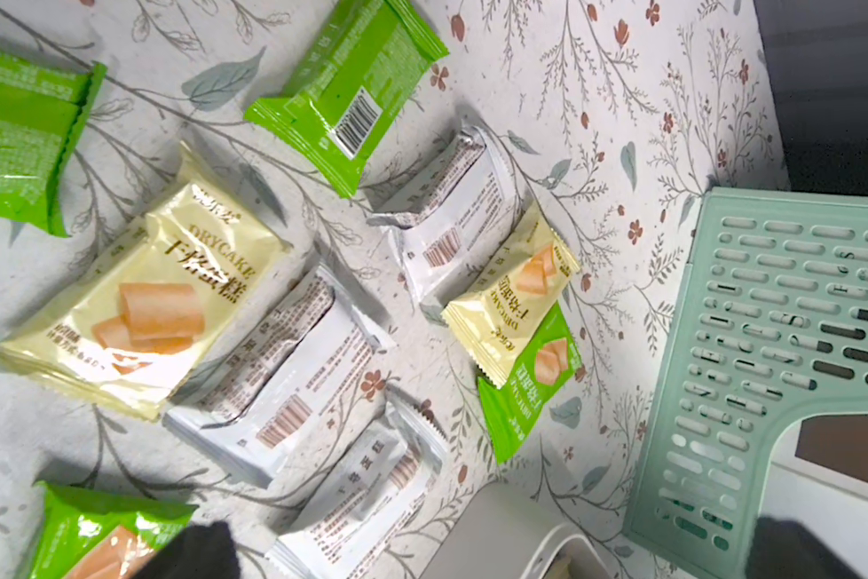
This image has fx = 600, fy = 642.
1. What vertical offset, in the gripper frame, lies between the green packet at column 374, row 50 and the gripper's approach axis?
A) down 32 mm
B) up 32 mm
B
2. Do you need to move left to be aligned with the green packet at column 374, row 50?
A) No
B) Yes
B
3. What left-right shift would put the TCP in line with the pale yellow pillow-shaped foil packet at column 114, row 342?
A) left 119 mm
B) right 119 mm
A
4. Sideways distance, fingertips to the white packet at column 374, row 487?
A) left 48 mm
B) right 48 mm
A
5. if the hand moves 110 mm straight ahead, does it still fall short of the green packet at column 374, row 50
A) Yes
B) No
A
6. Question for the scene: gripper goes 180 mm ahead in its facing direction — is the pale yellow pillow-shaped foil packet at column 114, row 342 still beyond it?
A) Yes
B) No
B
7. How far must the jaws travel forward to reach the level of the white packet at column 374, row 487?
A) 124 mm
B) 60 mm
A
